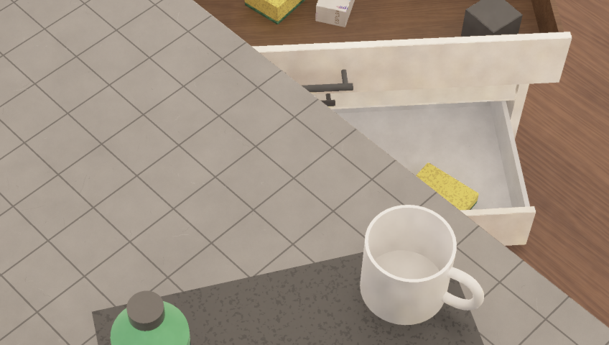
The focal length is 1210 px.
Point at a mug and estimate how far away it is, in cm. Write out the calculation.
Pixel: (412, 256)
Endpoints: (400, 205), (428, 318)
Size in the image = sqrt((428 - 400)**2 + (318 - 205)**2) = 116 px
Actual size ~ 10.9 cm
Depth = focal length * actual size / size in the image = 1210 * 10.9 / 116 = 113.7 cm
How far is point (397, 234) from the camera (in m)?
1.158
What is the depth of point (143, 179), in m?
1.232
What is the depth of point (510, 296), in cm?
115.9
